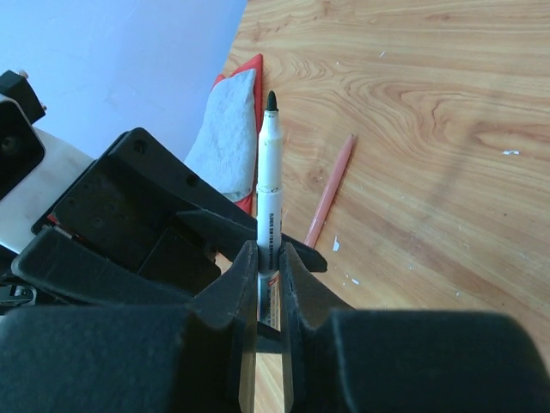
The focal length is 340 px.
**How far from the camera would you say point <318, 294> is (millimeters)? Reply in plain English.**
I'd estimate 87 millimeters.

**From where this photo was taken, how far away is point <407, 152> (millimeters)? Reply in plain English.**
About 278 millimeters.

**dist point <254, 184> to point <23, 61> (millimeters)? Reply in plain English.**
It's about 476 millimeters.

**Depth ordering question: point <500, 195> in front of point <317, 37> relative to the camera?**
yes

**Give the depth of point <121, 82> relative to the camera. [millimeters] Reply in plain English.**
About 653 millimeters.

